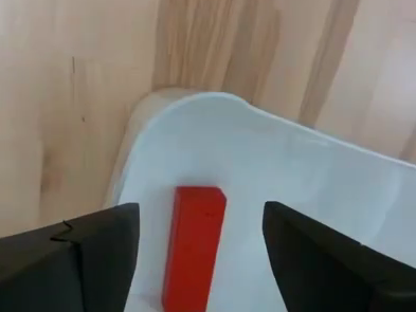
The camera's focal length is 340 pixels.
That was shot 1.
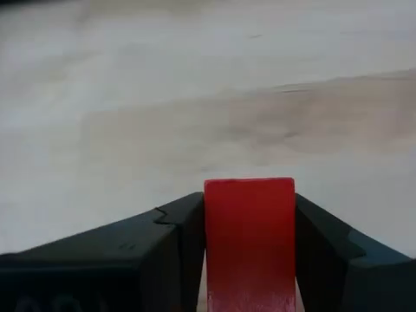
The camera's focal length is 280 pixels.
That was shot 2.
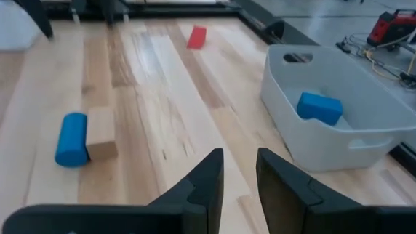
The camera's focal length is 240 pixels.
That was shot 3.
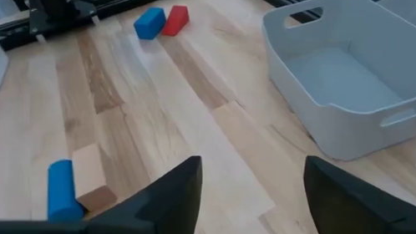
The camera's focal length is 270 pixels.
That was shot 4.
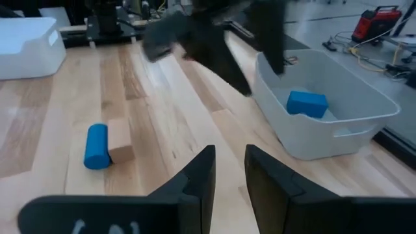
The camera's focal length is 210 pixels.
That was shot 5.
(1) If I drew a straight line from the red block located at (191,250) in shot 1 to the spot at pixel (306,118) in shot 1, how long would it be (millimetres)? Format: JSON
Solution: {"result_mm": 104}
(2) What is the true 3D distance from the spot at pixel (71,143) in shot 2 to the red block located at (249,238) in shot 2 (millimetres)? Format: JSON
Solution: {"result_mm": 119}
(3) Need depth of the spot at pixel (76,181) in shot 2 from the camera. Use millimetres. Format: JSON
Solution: {"result_mm": 152}
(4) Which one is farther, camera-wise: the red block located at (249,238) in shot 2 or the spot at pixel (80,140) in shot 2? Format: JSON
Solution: {"result": "spot at pixel (80,140) in shot 2"}
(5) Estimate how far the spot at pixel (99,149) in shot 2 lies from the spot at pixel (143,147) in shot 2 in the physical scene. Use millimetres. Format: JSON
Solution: {"result_mm": 25}
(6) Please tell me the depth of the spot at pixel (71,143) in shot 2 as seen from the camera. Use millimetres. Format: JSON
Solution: {"result_mm": 161}
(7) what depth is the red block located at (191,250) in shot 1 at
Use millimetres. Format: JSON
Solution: {"result_mm": 199}
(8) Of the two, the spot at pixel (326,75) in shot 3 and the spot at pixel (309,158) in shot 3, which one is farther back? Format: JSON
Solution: {"result": "spot at pixel (326,75) in shot 3"}
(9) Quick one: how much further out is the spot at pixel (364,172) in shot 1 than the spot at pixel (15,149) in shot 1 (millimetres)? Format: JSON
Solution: {"result_mm": 74}
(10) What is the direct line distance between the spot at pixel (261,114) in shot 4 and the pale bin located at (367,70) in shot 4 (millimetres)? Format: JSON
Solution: {"result_mm": 161}
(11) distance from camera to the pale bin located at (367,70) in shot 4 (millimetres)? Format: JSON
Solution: {"result_mm": 347}
